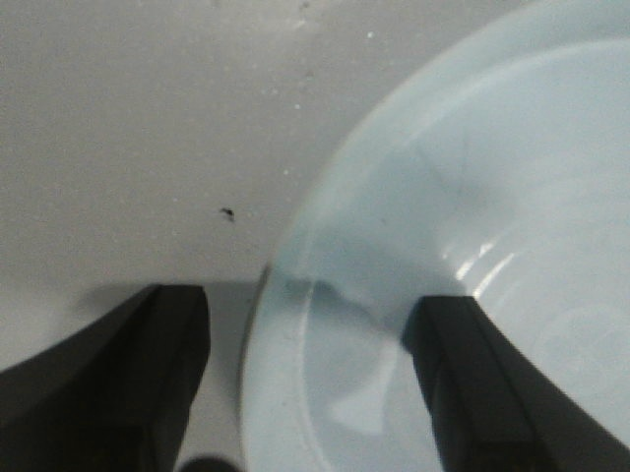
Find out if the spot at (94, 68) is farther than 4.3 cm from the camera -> yes
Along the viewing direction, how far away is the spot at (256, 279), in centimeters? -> roughly 12.2 cm
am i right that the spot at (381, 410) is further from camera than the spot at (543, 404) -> yes
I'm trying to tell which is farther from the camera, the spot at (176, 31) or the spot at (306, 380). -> the spot at (306, 380)
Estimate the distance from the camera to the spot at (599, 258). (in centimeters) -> roughly 12.3 cm
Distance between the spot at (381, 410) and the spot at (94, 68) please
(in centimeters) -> roughly 11.0 cm
